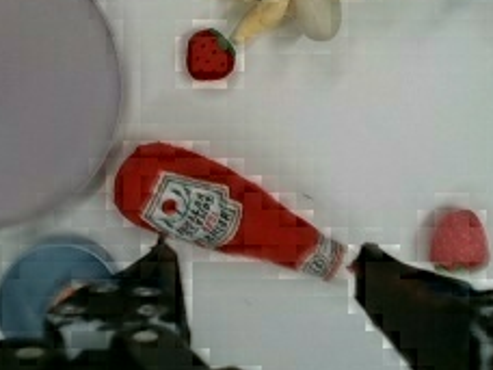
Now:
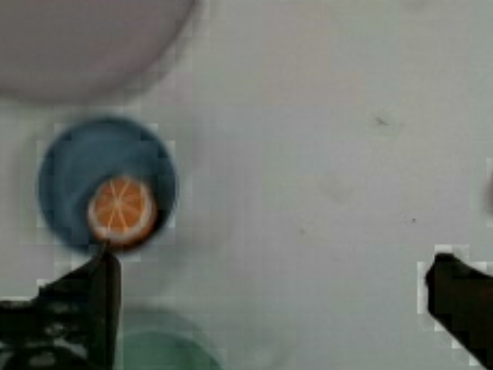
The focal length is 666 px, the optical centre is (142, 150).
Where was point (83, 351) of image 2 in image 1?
on the gripper
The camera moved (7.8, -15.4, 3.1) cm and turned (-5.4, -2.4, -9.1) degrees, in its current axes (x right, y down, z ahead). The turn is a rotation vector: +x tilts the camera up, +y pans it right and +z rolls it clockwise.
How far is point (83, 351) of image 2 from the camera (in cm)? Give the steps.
Same point in image 1: it moves with the camera, so can't triangulate
Depth by eye ≈ 11.0 cm
